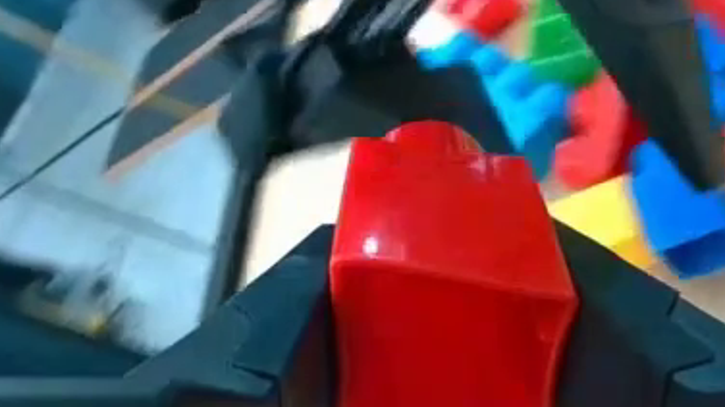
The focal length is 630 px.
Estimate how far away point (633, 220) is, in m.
0.267
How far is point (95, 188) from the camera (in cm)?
349.7
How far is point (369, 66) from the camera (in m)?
0.182
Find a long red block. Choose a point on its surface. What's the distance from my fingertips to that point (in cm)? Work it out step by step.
Where the fingertips would meet: at (433, 260), depth ≈ 11.0 cm
Long red block: at (454, 296), depth ≈ 7.7 cm
Forward = object depth − fingertip depth = 7.7 − 11.0 = -3.3 cm
Right of the fingertips ≈ 0.0 cm
Down from the fingertips ≈ -0.1 cm
Straight-line distance = √(forward² + right² + down²) = √((-3.3)² + 0.0² + (-0.1)²) = 3.3 cm
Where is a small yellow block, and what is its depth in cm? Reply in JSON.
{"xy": [594, 211], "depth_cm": 27.9}
